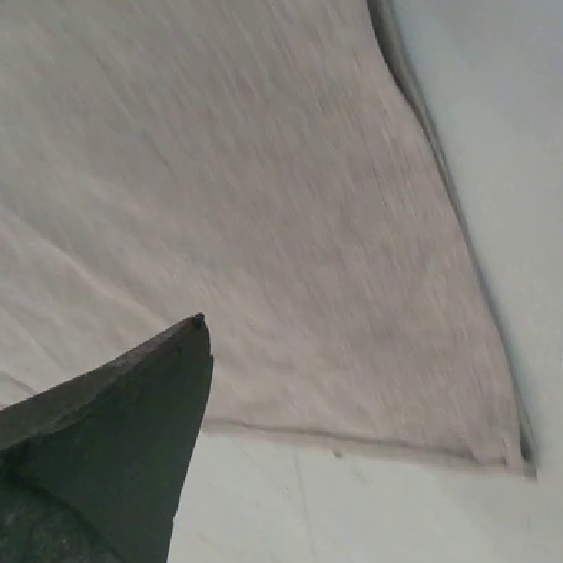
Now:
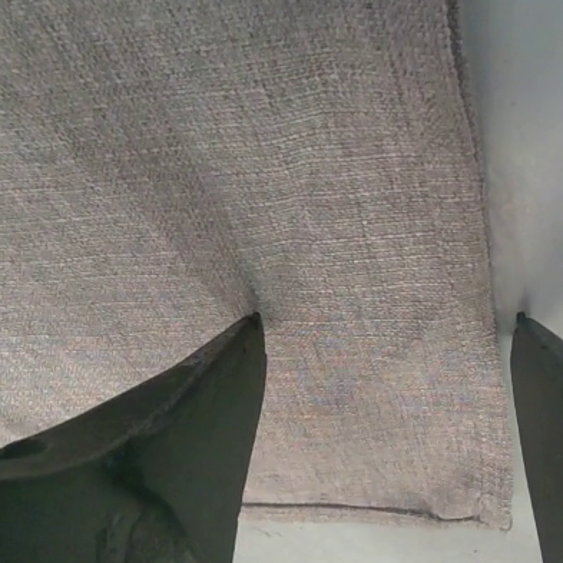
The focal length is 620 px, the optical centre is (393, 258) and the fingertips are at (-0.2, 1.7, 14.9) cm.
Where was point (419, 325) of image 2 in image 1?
[424, 260]
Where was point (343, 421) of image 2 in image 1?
[395, 353]
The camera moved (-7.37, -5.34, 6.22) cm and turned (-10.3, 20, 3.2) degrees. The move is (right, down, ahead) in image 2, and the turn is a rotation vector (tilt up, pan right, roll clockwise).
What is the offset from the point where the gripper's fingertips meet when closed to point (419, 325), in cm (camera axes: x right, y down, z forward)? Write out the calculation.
Same point in image 1: (424, 260)
Lens distortion: small
Without the rotation = (424, 260) rotated by (10.3, -20, -3.2) degrees = (197, 148)
Parallax in x = 197 − 419 = -222 px
Pixels from centre = 197 − 393 = -196 px
Depth = (focal length × move right − pixels from centre × move ahead) ÷ parallax = (620 × (-7.37) − (-196) × 6.22) ÷ (-222) = (-4569.4 − (-1219.12)) ÷ (-222) = -3350.28 ÷ (-222) = 15.1 cm
Right of the camera = (x − centre x) × depth ÷ focal length = (419 − 393) × 15.1 ÷ 620 = 0.6 cm
Down from the camera = (y − centre y) × depth ÷ focal length = (325 − 258) × 15.1 ÷ 620 = 1.6 cm
From the fingertips = (right, down, depth) − fingertips = (0.6, 1.6, 15.1) − (-0.2, 1.7, 14.9) = (0.8, -0.1, 0.2) cm
Is that point where the fingertips would close? yes
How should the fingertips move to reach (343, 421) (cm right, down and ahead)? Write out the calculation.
Same point in image 1: (395, 353)
Lens distortion: small
Without the rotation = (395, 353) rotated by (10.3, -20, -3.2) degrees = (173, 248)
Parallax in y = 248 − 421 = -173 px
Pixels from centre = 248 − 258 = -10 px
Depth = (focal length × move down − pixels from centre × move ahead) ÷ parallax = (620 × (-5.34) − (-10) × 6.22) ÷ (-173) = (-3310.8 − (-62.2)) ÷ (-173) = -3248.6 ÷ (-173) = 18.8 cm
Right of the camera = (x − centre x) × depth ÷ focal length = (343 − 393) × 18.8 ÷ 620 = -1.5 cm
Down from the camera = (y − centre y) × depth ÷ focal length = (421 − 258) × 18.8 ÷ 620 = 4.9 cm
From the fingertips = (right, down, depth) − fingertips = (-1.5, 4.9, 18.8) − (-0.2, 1.7, 14.9) = (-1.3, 3.2, 3.9) cm
Is that point where the fingertips would close? no
